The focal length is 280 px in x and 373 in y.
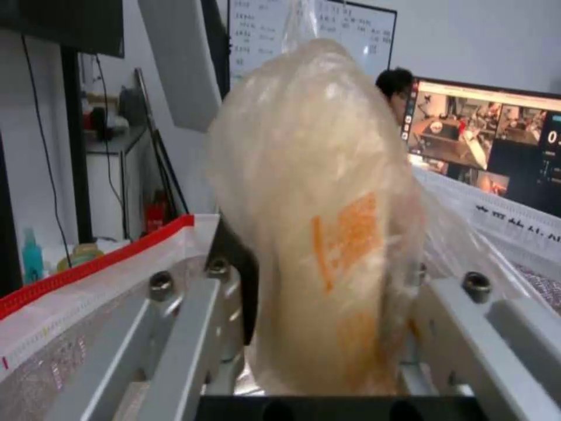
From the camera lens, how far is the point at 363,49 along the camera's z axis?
2781 millimetres

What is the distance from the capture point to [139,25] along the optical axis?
2.41 meters

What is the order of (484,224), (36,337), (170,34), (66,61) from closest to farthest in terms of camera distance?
(36,337)
(484,224)
(66,61)
(170,34)

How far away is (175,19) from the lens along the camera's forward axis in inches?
53.92

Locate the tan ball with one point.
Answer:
(327,234)

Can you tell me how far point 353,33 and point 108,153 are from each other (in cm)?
226.2

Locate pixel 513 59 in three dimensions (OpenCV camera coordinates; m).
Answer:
(2.621, -1.256, 3.184)

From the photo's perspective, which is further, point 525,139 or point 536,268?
point 525,139

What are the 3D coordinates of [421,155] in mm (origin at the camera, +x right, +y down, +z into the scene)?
(588, -166, 1193)

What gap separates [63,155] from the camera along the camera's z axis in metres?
1.14

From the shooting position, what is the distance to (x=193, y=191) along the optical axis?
287.5cm

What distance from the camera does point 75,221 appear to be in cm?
124.9

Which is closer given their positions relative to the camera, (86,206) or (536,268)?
(536,268)

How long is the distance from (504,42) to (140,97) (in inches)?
149.57

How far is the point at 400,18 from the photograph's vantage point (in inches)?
111.52

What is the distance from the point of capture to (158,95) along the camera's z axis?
101.35 inches

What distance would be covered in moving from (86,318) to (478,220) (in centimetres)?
28.7

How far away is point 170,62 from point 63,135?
63.1cm
